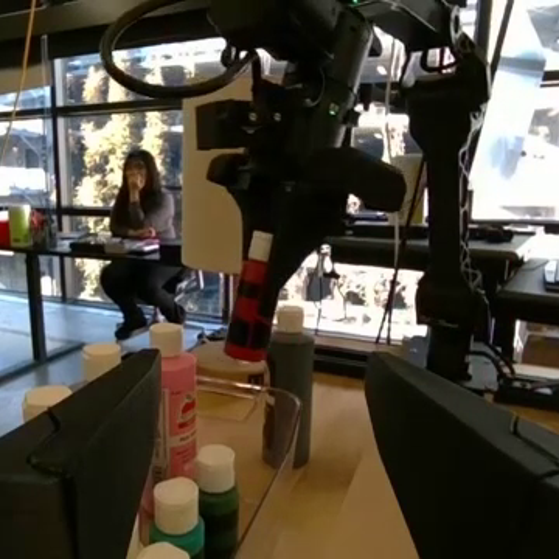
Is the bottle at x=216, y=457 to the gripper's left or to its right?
left
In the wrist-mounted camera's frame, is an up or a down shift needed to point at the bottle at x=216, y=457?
down
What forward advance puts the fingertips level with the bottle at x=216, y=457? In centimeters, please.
18.4
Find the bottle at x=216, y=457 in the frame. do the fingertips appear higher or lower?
higher
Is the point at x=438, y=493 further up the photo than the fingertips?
no
